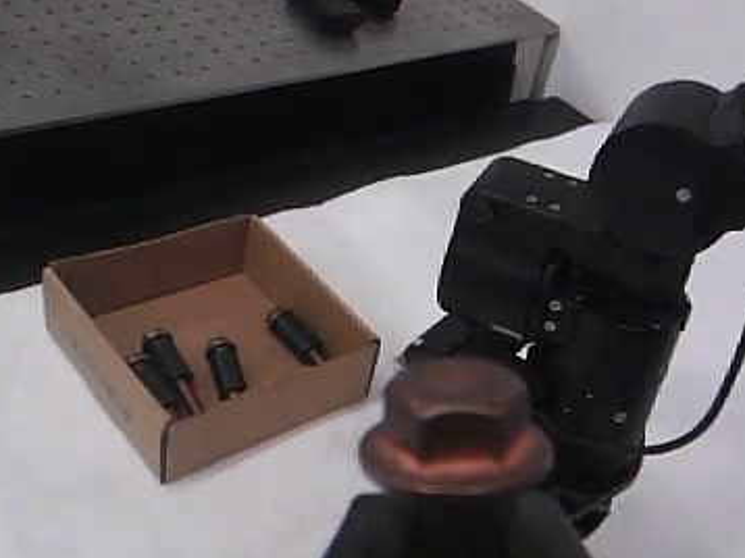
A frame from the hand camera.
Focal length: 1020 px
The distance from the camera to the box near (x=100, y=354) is 0.601m.
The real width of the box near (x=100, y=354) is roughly 0.159m.
